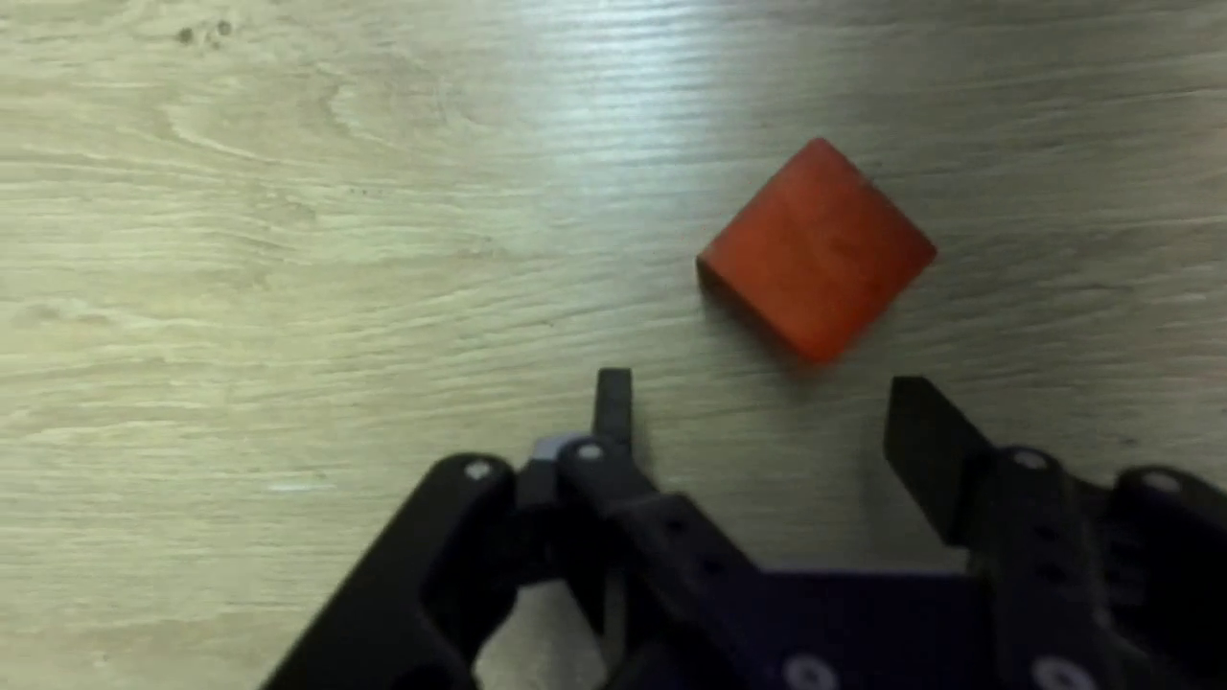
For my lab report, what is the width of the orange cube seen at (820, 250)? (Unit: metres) Around 0.04 metres.
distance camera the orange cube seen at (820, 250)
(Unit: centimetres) Around 16 centimetres.
